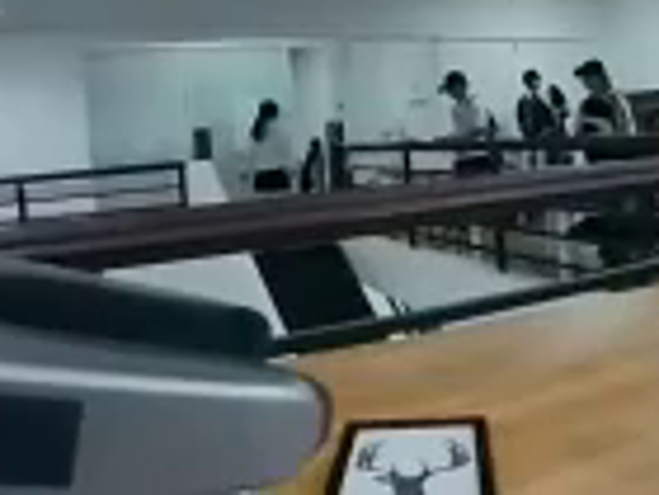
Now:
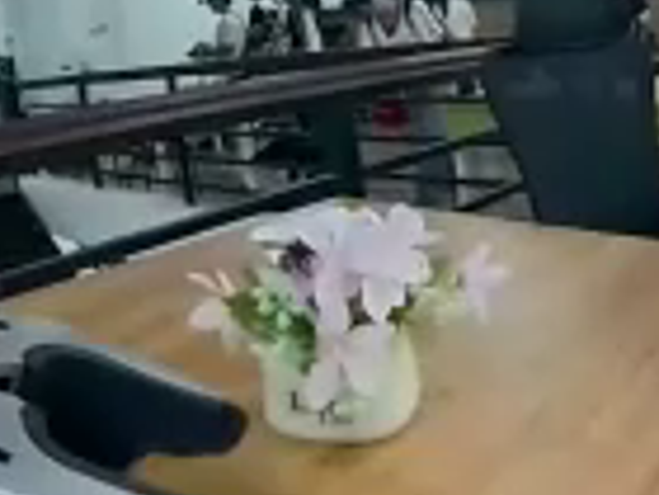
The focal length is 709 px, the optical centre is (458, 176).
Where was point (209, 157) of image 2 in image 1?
[522, 229]
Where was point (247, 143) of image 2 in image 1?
[561, 219]
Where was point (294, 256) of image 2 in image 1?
out of view
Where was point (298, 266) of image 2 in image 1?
out of view
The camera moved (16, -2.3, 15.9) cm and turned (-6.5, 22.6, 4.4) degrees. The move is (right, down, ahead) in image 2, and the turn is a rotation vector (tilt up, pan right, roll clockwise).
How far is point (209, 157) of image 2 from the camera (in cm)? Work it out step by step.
In image 1: (522, 229)
Lens distortion: too large to triangulate
Estimated depth ~ 383.9 cm
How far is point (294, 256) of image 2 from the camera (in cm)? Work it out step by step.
In image 1: out of view, so can't triangulate
Estimated depth ~ 50.7 cm
